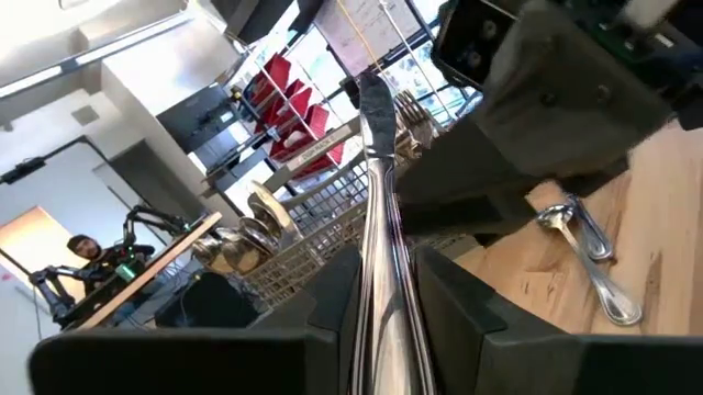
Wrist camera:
greater camera distance (the surface at (80, 178), the surface at (437, 230)) = surface at (80, 178)
greater camera distance (the surface at (230, 258), the surface at (304, 18)) = surface at (304, 18)
greater camera distance (the surface at (568, 145), the surface at (311, 268)) = surface at (311, 268)
the surface at (569, 123) distance from lens (centimeters) = 12.4
distance the surface at (304, 18) to the surface at (569, 123) (centimeters) = 374.1
the surface at (437, 230) → the surface at (311, 268) length (centimeters) = 32.3
range the surface at (568, 145) to the surface at (80, 178) (centimeters) = 409.1
